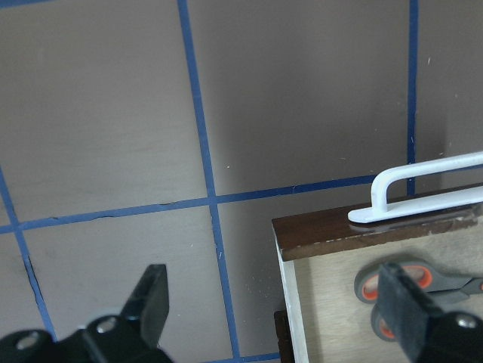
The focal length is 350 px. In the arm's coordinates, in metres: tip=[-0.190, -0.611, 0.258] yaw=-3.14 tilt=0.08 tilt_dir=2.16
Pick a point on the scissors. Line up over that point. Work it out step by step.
Scissors: at (448, 289)
Going straight down, the gripper lands at: (251, 153)
Gap right in the image ≈ 0.174 m
Gap up in the image ≈ -0.105 m
Image right, in the arm's axes = (cos(yaw), sin(yaw)) = (cos(-3.14), sin(-3.14)) = (-1.000, -0.002)
Image up, in the arm's axes = (-sin(yaw), cos(yaw)) = (0.002, -1.000)
Move = gap right · image right + gap up · image up = 0.174 · (-1.000, -0.002) + (-0.105) · (0.002, -1.000) = (-0.174, 0.105) m
New position = tip + move = (-0.190, -0.611) + (-0.174, 0.105) = (-0.364, -0.506) m
Distance to move = √((-0.174)² + 0.105²) = 0.203 m
Lined up already (within 0.02 m)? 0.203 ≥ 0.02, so no
